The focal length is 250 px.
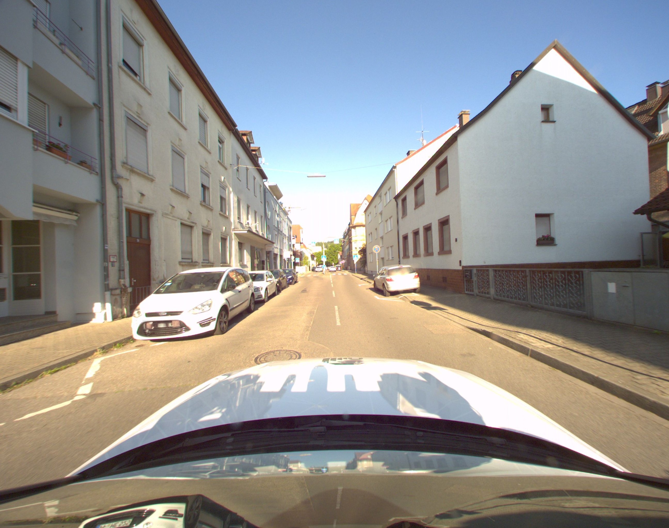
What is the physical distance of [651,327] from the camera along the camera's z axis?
4553 mm

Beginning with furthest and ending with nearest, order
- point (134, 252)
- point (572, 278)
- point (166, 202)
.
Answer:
point (166, 202) > point (134, 252) > point (572, 278)

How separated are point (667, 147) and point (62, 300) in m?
11.9

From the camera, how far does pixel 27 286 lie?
7.07 m

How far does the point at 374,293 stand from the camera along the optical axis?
13.5m

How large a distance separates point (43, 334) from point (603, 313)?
1264cm

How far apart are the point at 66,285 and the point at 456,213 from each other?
13.9 metres

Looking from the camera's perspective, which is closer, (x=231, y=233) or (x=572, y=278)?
(x=572, y=278)

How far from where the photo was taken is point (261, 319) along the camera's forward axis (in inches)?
298

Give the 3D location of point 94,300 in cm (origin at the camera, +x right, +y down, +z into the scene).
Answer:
(-706, 109, 722)

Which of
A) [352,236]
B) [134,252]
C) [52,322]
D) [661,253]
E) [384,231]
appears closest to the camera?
[52,322]

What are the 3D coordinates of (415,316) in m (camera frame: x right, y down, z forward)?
(2.27, 1.59, 7.46)

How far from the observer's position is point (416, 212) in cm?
1646

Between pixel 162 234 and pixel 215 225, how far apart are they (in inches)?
195

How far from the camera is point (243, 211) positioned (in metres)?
20.1

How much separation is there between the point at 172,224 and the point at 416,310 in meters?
10.6

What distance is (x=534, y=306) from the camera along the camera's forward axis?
289 inches

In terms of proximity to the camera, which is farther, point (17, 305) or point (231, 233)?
point (231, 233)

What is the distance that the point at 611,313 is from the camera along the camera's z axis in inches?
204

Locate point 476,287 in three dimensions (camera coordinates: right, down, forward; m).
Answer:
(5.53, 0.97, 10.08)

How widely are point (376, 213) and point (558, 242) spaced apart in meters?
20.1

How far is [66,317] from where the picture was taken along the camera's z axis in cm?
687
